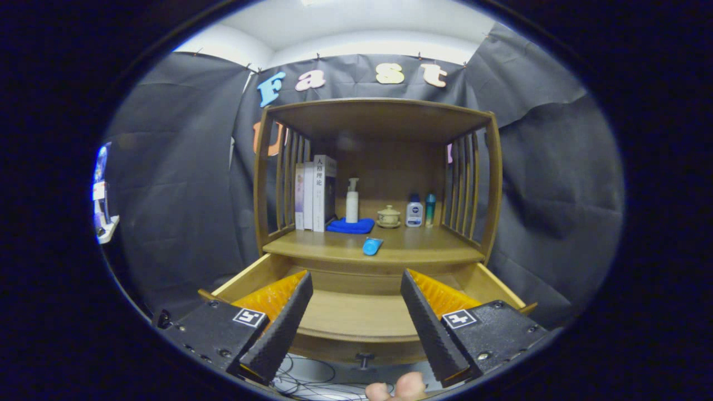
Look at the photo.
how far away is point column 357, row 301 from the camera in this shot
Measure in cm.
About 35.2 cm
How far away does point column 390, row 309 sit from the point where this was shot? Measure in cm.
About 31.9 cm
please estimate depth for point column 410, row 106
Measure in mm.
About 325 mm
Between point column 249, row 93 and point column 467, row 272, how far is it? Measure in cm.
About 166.0 cm
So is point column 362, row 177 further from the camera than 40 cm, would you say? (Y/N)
Y
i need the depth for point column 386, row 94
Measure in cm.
About 93.7 cm
